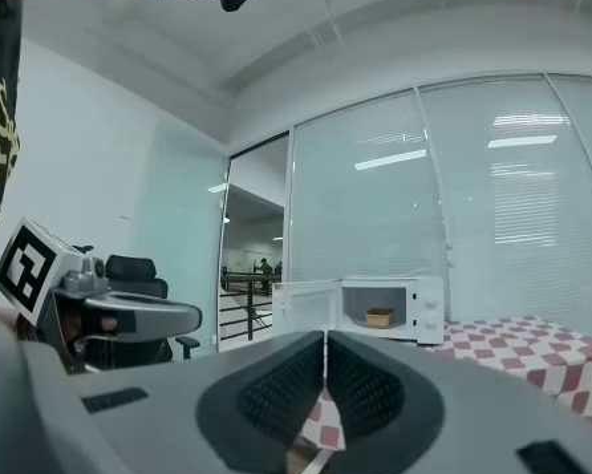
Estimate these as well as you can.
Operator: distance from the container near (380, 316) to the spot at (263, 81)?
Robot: ~2.78 m
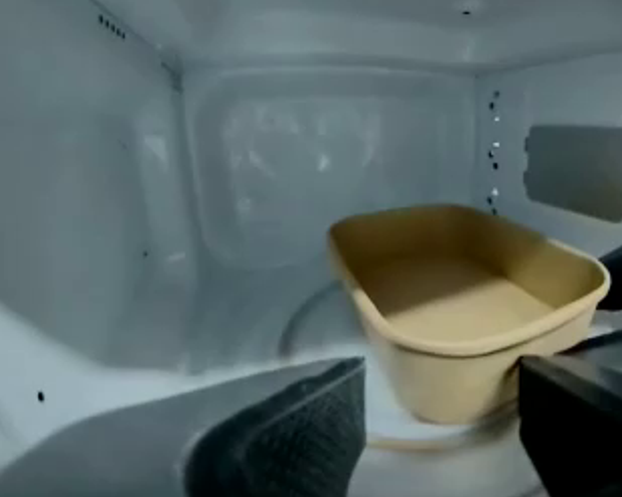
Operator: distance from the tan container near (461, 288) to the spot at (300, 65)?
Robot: ~0.22 m
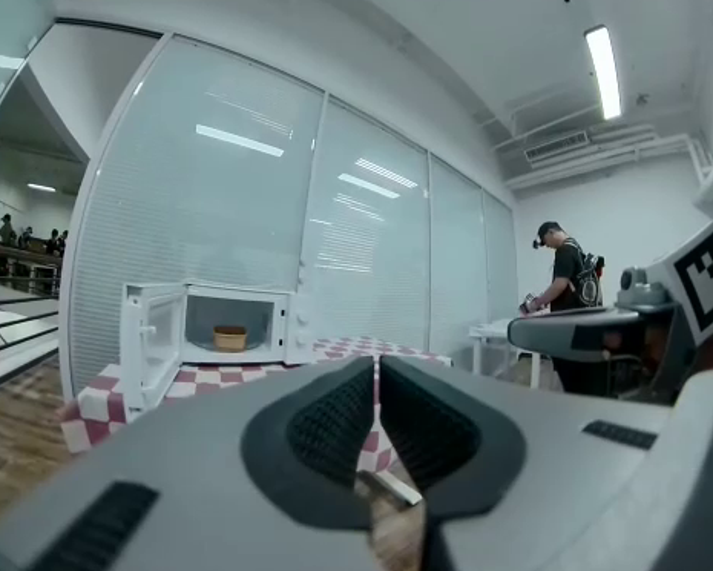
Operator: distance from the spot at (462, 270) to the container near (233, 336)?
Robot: ~2.04 m
